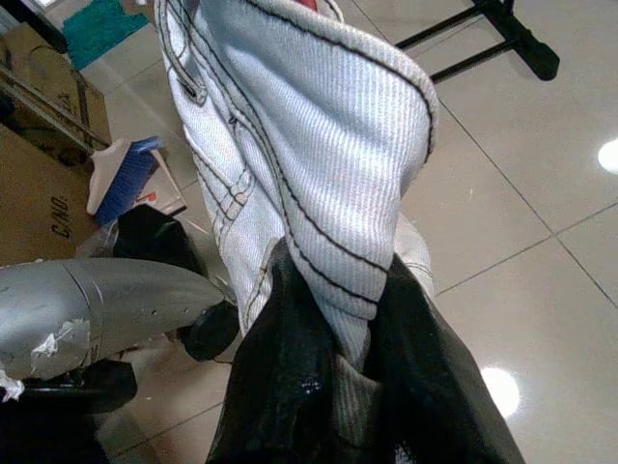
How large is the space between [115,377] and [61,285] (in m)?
0.65

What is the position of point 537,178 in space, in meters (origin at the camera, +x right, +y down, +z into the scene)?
(0.479, -0.107, 0.813)

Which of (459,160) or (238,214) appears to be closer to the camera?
(238,214)

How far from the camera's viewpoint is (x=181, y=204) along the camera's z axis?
1084 mm

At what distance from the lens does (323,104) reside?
6.3cm

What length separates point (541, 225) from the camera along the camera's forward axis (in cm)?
77.7

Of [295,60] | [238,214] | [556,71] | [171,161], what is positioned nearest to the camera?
[295,60]

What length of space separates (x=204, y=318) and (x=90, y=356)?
15.6cm

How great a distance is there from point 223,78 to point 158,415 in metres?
0.95

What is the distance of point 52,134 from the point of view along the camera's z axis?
41.24 inches

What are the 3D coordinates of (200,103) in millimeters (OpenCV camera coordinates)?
(-37, -42, 130)

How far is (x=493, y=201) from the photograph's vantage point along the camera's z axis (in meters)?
0.82

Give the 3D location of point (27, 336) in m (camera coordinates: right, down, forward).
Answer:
(-0.213, 0.081, 0.293)

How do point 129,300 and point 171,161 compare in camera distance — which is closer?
point 129,300

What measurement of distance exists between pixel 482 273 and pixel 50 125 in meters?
1.11

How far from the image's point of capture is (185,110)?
135 millimetres

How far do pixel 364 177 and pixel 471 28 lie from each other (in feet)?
3.76

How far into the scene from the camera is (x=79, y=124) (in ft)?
3.60

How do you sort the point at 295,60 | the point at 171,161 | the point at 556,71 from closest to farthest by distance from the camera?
the point at 295,60
the point at 556,71
the point at 171,161

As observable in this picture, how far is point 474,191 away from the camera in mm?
843

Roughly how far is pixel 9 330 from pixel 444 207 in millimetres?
775

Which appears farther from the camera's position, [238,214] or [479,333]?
[479,333]

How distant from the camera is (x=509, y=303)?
74.1 cm
